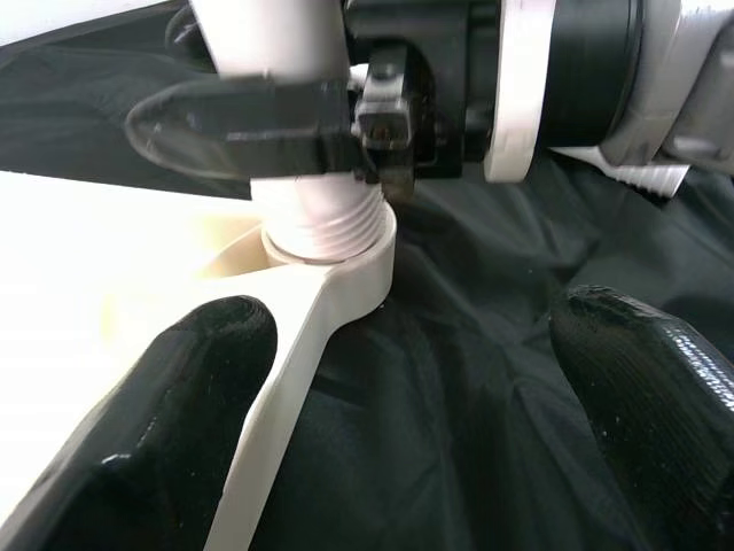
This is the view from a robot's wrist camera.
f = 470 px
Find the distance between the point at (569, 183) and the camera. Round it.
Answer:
28 centimeters
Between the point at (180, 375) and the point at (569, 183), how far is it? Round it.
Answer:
27 centimeters
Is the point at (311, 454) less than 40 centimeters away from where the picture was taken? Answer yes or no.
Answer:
yes
